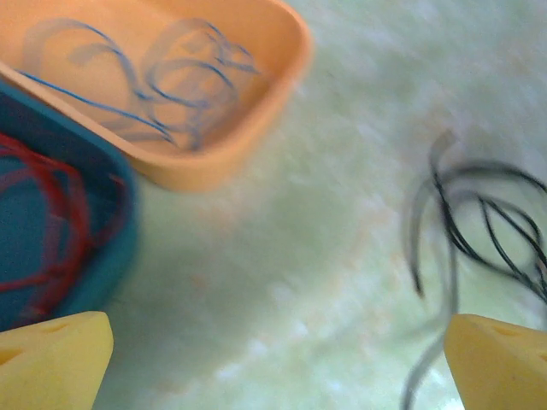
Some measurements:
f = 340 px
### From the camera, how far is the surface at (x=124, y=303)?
It's 21.4 cm away.

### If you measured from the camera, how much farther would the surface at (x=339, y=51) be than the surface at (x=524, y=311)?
By about 8.4 cm.

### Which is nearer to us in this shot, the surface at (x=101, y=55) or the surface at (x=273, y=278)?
Should be the surface at (x=273, y=278).

